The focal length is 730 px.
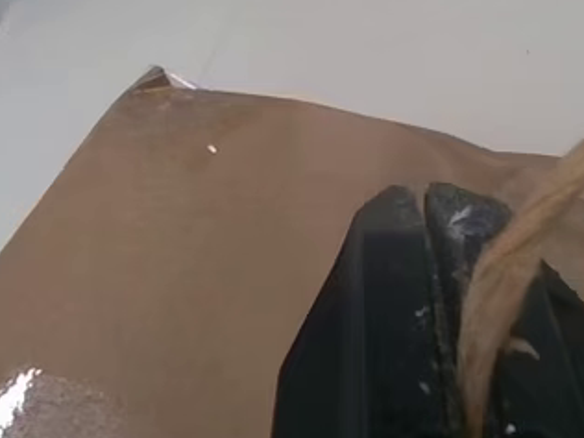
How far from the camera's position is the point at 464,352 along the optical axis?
0.062 meters

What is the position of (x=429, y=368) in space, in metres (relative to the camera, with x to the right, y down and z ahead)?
(0.011, 0.012, 0.061)

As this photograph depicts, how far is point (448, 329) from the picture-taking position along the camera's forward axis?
6.4cm

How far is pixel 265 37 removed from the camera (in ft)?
1.371

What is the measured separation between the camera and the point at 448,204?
7.9 centimetres

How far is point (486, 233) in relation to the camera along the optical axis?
74 millimetres

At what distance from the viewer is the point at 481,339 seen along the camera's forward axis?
0.063m

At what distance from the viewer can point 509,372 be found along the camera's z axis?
6.0 cm

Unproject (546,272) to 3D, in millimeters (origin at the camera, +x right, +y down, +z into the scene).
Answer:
(25, 5, 71)

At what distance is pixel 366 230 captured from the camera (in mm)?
76

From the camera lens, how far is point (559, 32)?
31.0cm

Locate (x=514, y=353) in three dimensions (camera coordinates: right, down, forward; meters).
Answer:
(0.019, 0.011, 0.062)
